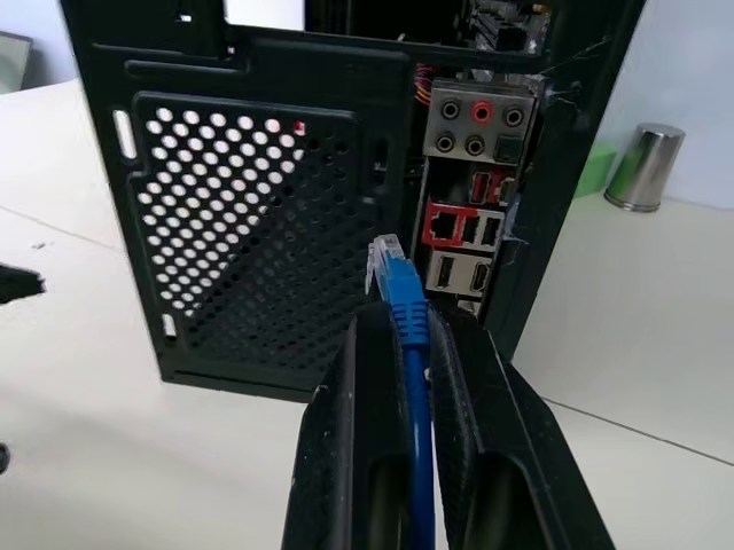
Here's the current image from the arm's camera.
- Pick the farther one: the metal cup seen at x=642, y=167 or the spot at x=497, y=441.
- I think the metal cup seen at x=642, y=167.
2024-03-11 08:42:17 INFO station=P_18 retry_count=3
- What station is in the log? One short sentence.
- The station in the log is P_18.
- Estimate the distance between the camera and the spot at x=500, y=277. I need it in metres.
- I'd estimate 0.203 m.
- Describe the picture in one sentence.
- A black gripper holds a blue cable with a clear plug in front of the back of a black computer case, with a metal cup and a green block behind it on a white surface.
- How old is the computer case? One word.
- Unknown
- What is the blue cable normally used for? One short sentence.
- It is used to connect a device to a wired network.
